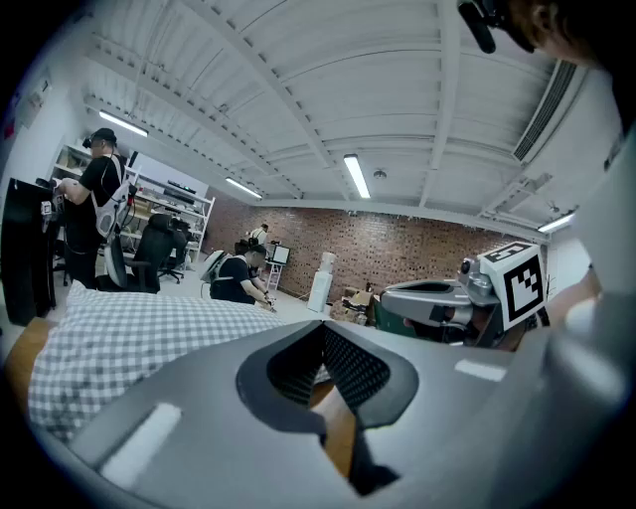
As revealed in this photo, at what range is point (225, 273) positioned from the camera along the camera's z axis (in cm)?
158.9

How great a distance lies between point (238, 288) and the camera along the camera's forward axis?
1572 mm

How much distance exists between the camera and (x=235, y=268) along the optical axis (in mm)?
1627
